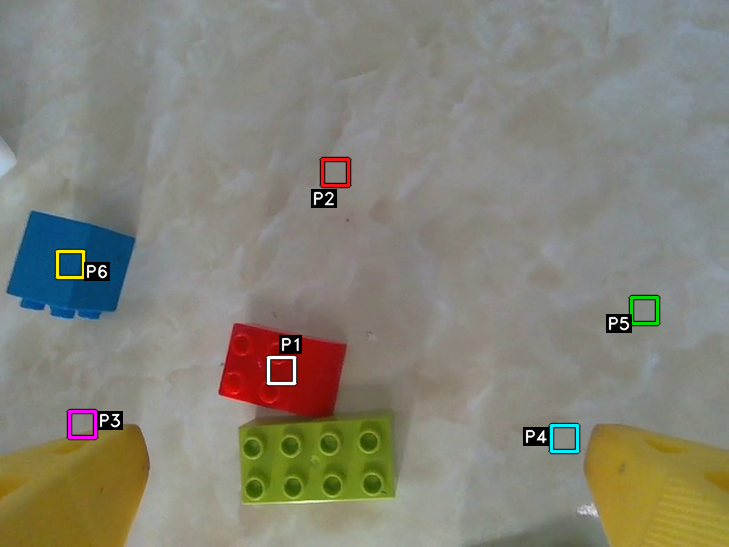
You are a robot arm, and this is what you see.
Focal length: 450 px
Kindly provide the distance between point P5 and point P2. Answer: around 150 mm
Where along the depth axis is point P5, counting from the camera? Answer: around 190 mm
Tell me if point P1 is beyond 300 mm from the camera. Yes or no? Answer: no
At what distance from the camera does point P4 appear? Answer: around 188 mm
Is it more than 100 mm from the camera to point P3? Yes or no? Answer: yes
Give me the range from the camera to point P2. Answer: around 215 mm
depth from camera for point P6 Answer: around 192 mm
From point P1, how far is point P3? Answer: around 113 mm
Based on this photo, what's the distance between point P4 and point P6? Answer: around 224 mm
